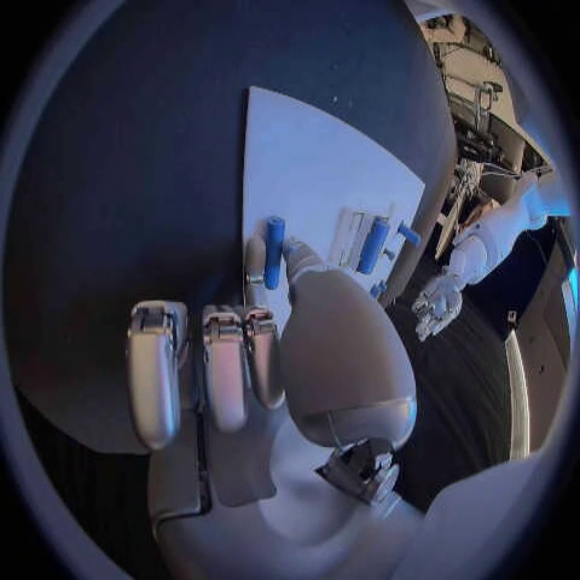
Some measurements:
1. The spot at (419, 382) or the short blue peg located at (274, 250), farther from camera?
The spot at (419, 382).
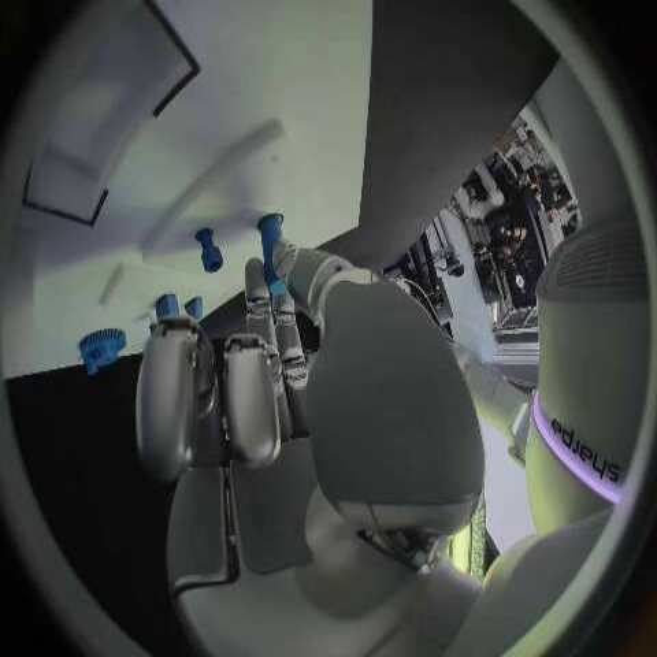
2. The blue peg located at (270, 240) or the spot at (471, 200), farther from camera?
The spot at (471, 200).
